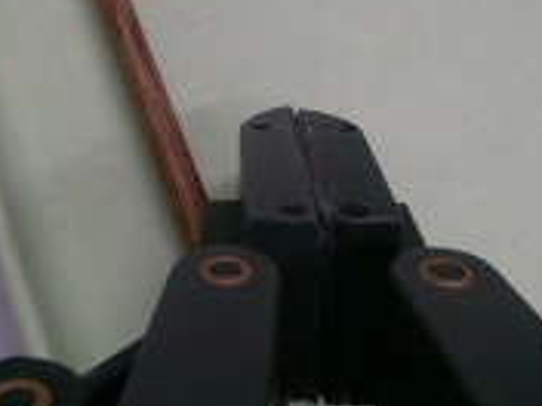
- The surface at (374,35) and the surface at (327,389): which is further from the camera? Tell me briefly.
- The surface at (374,35) is deeper.
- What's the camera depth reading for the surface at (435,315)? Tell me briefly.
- That's 0.068 m.
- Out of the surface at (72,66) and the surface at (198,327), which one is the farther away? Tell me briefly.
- The surface at (72,66), I'd say.
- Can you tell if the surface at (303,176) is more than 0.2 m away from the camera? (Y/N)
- N
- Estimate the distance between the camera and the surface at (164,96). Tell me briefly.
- I'd say 0.113 m.
